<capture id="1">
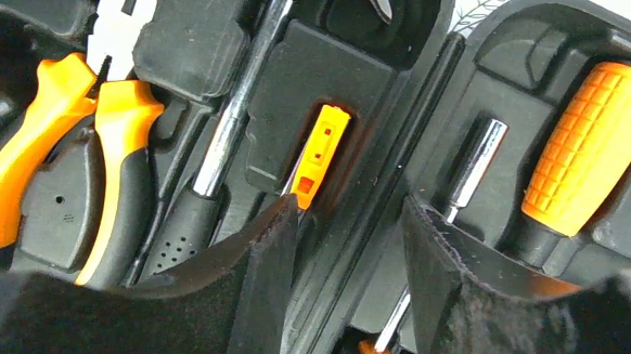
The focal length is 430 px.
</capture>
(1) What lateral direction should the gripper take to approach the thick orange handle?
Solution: right
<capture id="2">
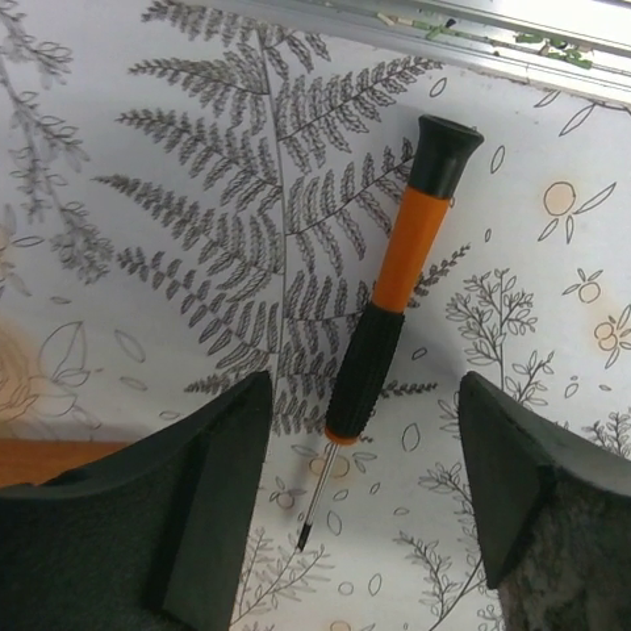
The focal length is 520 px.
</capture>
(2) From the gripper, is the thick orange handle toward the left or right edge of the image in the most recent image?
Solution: right
